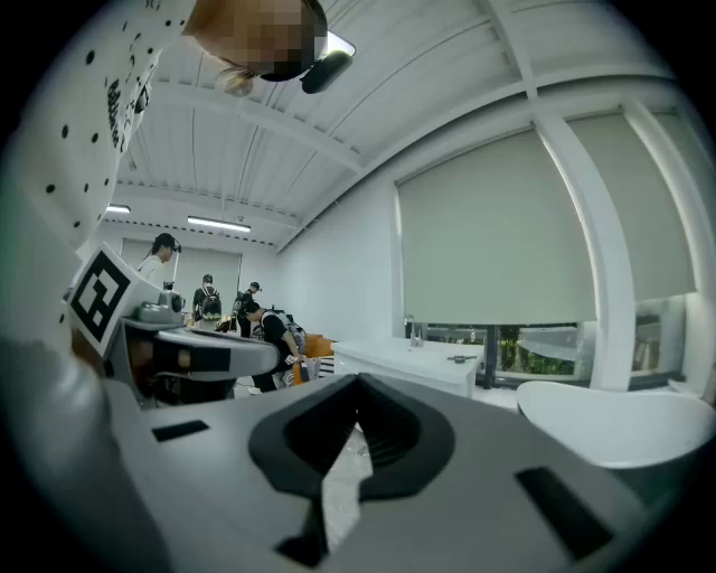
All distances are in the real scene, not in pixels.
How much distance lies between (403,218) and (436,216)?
38.0 centimetres

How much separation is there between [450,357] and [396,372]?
0.340 meters

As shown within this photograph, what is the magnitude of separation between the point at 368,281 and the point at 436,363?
1098 millimetres

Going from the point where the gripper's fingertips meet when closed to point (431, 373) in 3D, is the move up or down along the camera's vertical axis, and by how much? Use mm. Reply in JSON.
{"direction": "down", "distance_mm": 332}

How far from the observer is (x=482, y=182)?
1066mm

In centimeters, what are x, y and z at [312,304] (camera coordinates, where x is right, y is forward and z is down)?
(-73.8, 265.5, 24.1)

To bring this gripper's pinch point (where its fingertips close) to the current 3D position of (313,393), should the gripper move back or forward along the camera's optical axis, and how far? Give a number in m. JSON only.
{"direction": "back", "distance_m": 0.031}

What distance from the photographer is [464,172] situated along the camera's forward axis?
117.2 centimetres

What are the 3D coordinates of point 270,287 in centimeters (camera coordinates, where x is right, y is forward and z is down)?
(-229.8, 409.6, -7.8)

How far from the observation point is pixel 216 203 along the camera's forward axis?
83.99 inches

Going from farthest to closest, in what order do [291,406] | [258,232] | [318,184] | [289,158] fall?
[258,232] → [318,184] → [289,158] → [291,406]

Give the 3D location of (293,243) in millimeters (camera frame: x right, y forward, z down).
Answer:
(-1469, 3610, -1059)

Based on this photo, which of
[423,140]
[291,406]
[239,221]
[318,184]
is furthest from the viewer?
[239,221]

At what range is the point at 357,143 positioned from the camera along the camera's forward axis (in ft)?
5.010

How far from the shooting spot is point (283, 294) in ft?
12.475

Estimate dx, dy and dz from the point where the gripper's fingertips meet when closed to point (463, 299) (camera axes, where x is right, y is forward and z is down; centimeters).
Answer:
(82.2, 107.5, 1.9)

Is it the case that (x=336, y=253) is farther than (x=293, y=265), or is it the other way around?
(x=293, y=265)

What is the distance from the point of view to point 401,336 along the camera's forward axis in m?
1.562

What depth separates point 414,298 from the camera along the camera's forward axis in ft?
4.977

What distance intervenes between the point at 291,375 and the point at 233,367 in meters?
1.681

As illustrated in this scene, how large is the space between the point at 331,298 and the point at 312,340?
2.071 ft

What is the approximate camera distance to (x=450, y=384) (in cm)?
63.8

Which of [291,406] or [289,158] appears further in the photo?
[289,158]

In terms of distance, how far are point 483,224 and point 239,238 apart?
4.870 m

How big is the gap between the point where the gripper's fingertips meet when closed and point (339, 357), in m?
1.249

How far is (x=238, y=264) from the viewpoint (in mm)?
3819

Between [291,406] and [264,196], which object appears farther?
[264,196]
